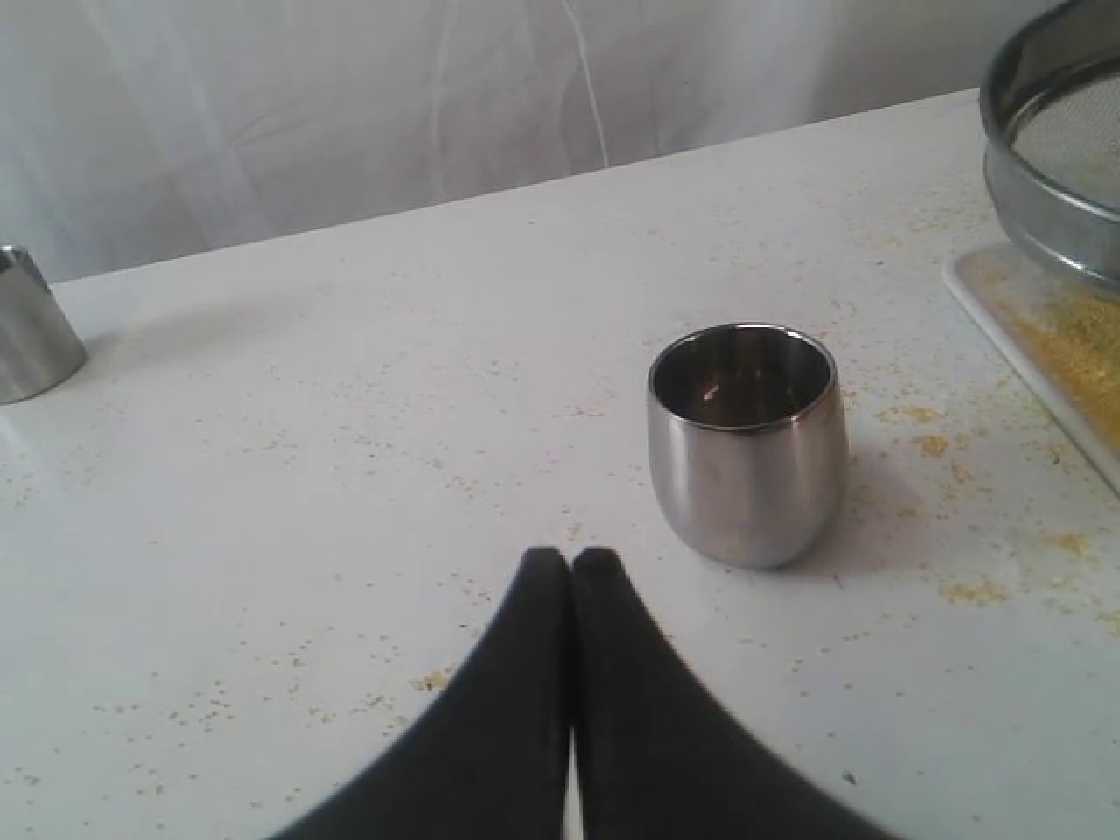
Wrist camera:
Q1. is the small steel cup near (749, 447) over 4 centimetres wide
(yes/no)
A1. Yes

Q2. hey which is further back, the desk near (261, 525) or the small steel cup near (749, 447)
A2. The desk is deeper.

Q3. Based on this photo, what's the distance between the small steel cup near (749, 447) and the desk near (261, 525)?
A3. Estimated: 23.3 centimetres.

